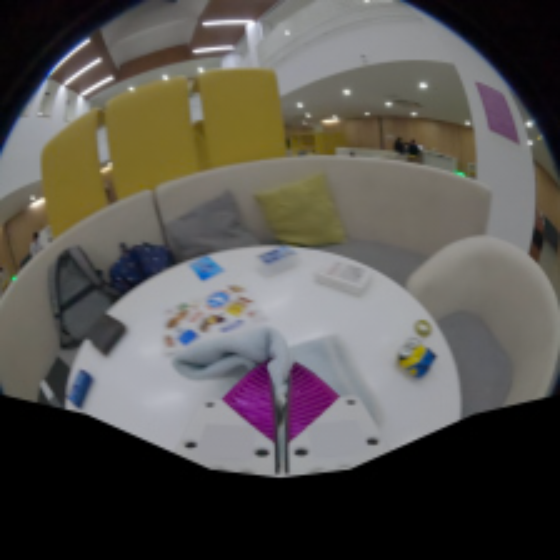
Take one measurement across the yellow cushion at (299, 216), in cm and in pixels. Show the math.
Physical size ≈ 35.9 cm
Endpoints: (272, 225), (334, 206)
Apparent size = sqrt((334 - 272)^2 + (225 - 206)^2) = 65 px
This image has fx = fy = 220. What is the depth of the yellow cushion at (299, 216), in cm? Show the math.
Distance from the camera = focal length * physical size / apparent size = 220 * 35.9 / 65 = 121.5 cm
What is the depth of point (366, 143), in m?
7.27
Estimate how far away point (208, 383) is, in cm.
30.6
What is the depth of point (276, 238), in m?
1.26
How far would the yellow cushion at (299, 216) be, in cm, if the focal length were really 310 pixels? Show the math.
Distance from the camera = focal length * physical size / apparent size = 310 * 35.9 / 65 = 171.2 cm
